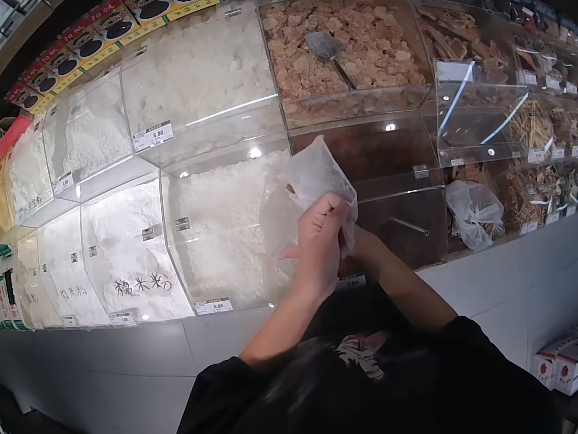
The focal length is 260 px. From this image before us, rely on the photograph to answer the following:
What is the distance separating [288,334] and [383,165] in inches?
18.12

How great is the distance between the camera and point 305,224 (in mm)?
311

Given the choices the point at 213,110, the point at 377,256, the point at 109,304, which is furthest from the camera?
the point at 109,304

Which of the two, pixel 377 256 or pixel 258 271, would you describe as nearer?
pixel 377 256

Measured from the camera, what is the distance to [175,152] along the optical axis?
0.589 meters

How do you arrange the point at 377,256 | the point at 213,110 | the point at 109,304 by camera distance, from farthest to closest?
1. the point at 109,304
2. the point at 213,110
3. the point at 377,256

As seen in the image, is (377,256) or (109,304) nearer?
(377,256)

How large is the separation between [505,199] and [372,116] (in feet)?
1.920

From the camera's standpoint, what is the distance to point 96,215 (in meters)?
0.668

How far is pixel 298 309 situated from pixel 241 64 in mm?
504

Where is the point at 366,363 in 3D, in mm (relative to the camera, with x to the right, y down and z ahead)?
(101, 192, 295)

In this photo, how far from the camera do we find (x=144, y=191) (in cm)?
64.9

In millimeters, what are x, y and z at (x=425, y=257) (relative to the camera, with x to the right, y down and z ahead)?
(361, 103, 622)

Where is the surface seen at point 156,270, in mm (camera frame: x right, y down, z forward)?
(-340, 132, 601)

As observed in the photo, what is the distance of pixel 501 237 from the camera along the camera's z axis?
0.692 metres

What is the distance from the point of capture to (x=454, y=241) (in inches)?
27.16

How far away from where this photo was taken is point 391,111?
589 millimetres

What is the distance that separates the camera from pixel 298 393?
0.236 metres

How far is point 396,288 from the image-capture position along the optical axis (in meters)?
0.376

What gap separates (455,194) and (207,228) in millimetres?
659

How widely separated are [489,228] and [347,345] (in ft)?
2.064

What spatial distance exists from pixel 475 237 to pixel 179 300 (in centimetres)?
79.7
